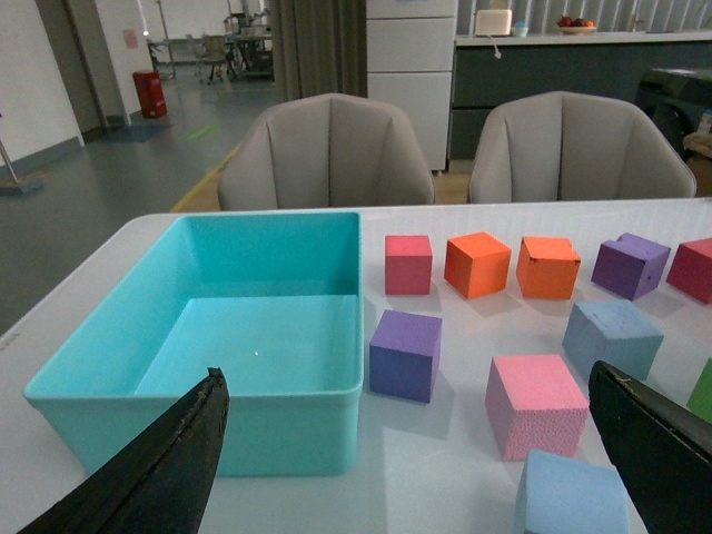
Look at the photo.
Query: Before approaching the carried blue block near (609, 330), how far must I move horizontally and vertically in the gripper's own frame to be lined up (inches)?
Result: 9.0 inches to the right, 7.2 inches down.
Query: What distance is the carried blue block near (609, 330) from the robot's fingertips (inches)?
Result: 15.2 inches.
